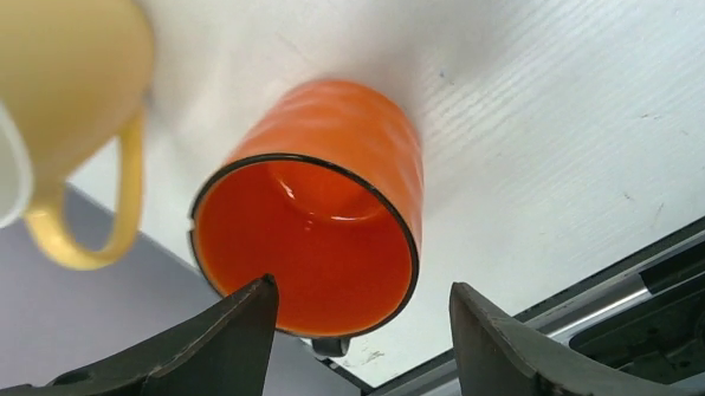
Q: With the camera as the reference point, is the yellow mug at x=75, y=34 closer or farther than the orange mug at x=314, y=202?
A: closer
Q: What horizontal direction, left or right, takes the yellow mug at x=75, y=34 to the orange mug at x=314, y=202 in this picture?
A: right
Q: Relative to the photo, should the orange mug at x=314, y=202 be pushed down or up so it arrives at the yellow mug at x=75, y=34?
A: up
